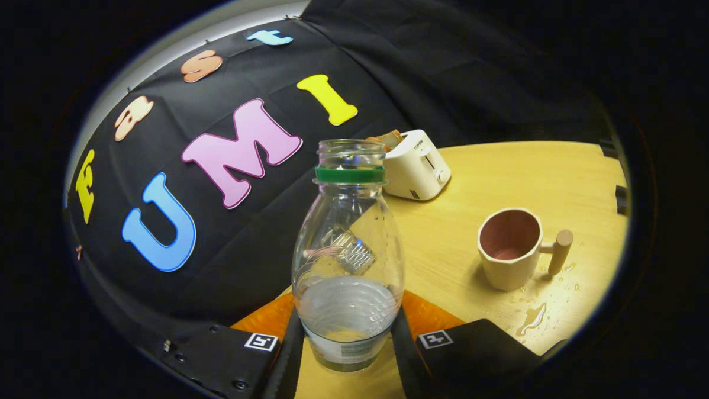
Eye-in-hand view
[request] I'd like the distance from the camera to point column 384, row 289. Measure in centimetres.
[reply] It's roughly 8.4 centimetres from the lens.
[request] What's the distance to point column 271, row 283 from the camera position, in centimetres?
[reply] About 54.5 centimetres.
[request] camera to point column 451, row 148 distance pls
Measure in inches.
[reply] About 26.3 inches from the camera.
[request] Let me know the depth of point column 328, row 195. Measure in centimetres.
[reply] It's 8.8 centimetres away.
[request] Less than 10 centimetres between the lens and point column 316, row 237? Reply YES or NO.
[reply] YES
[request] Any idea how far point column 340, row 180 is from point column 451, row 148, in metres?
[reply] Best guess: 0.735 metres.
